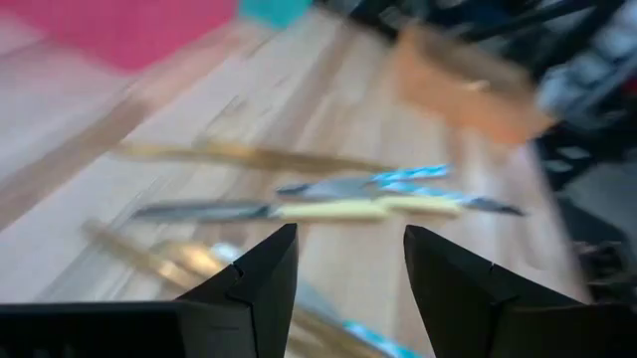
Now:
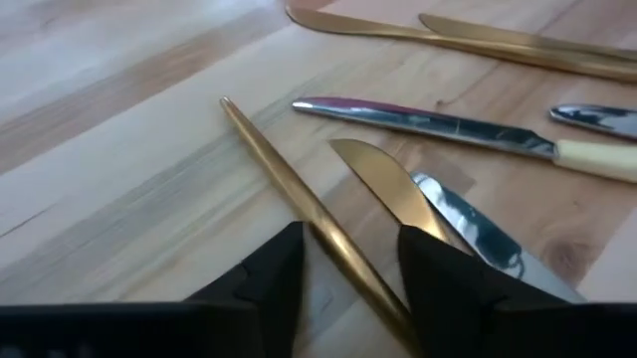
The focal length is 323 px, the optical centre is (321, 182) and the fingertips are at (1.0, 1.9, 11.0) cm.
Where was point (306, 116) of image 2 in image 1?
[144, 220]
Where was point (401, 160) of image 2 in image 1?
[207, 236]
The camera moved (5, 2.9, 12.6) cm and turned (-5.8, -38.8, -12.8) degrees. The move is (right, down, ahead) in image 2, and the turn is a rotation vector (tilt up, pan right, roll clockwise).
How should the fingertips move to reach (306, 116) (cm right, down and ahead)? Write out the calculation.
In image 1: (144, 220)
Lens distortion: small
With the camera's turn undone = (144, 220) rotated by (5.8, 38.8, 12.8) degrees = (377, 172)
Shift in x = 377 − 306 = 71 px
Pixels from centre = 377 − 321 = 56 px
Depth = (focal length × move right − pixels from centre × move ahead) / shift = (323 × 5 − 56 × 12.6) / 71 = (1615 − 705.6) / 71 = 909.4 / 71 = 12.8 cm
Right of the camera = (x − centre x) × depth / focal length = (306 − 321) × 12.8 / 323 = -0.6 cm
Down from the camera = (y − centre y) × depth / focal length = (116 − 182) × 12.8 / 323 = -2.6 cm
From the fingertips = (right, down, depth) − fingertips = (-0.6, -2.6, 12.8) − (1.0, 1.9, 11.0) = (-1.6, -4.5, 1.8) cm
Between the fingers? no
